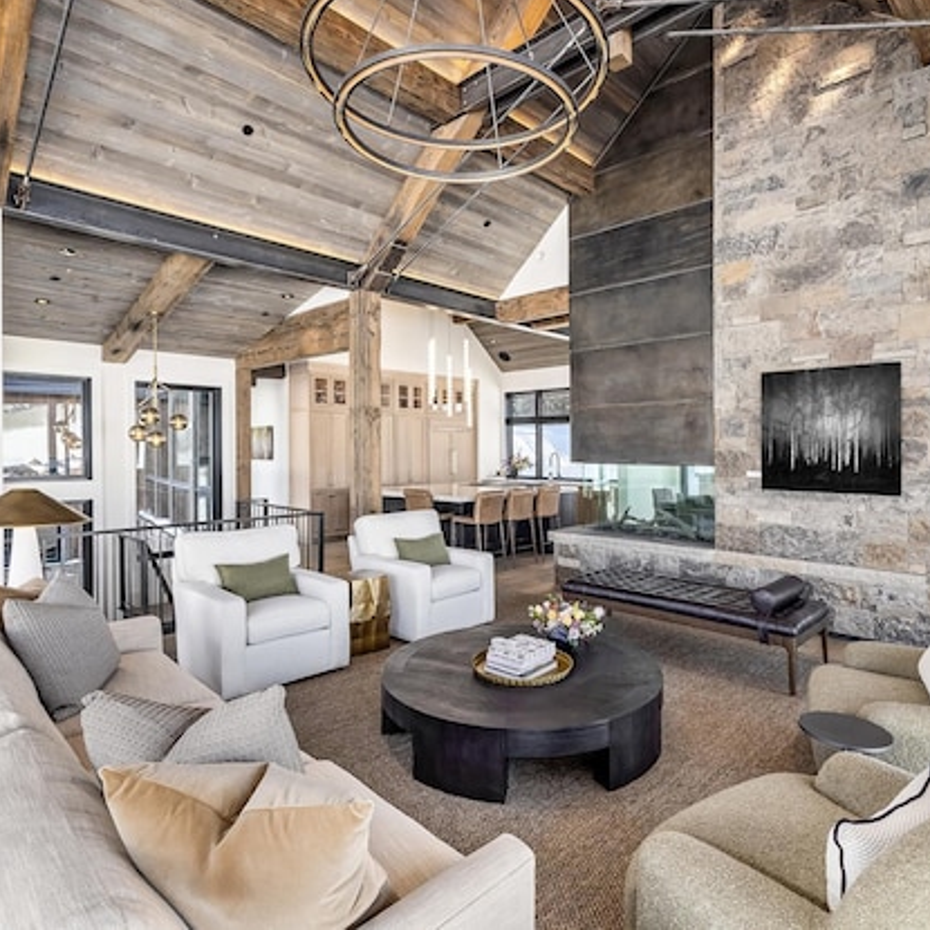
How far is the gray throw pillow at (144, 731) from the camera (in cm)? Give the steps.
Edges: (81, 729), (208, 710)
True size: about 30.3 cm
Apparent size = sqrt((208 - 81)^2 + (729 - 710)^2) = 128 px
Focal length: about 650 px
Depth = focal length * true size / apparent size = 650 * 30.3 / 128 = 153.9 cm
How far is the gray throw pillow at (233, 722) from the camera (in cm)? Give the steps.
Edges: (163, 758), (304, 767)
True size: about 32.9 cm
Apparent size = sqrt((304 - 163)^2 + (767 - 758)^2) = 141 px
Depth = focal length * true size / apparent size = 650 * 32.9 / 141 = 151.7 cm
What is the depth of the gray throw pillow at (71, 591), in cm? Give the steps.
Edges: (38, 597), (97, 602)
True size: about 26.2 cm
Apparent size = sqrt((97 - 38)^2 + (602 - 597)^2) = 59 px
Depth = focal length * true size / apparent size = 650 * 26.2 / 59 = 288.6 cm
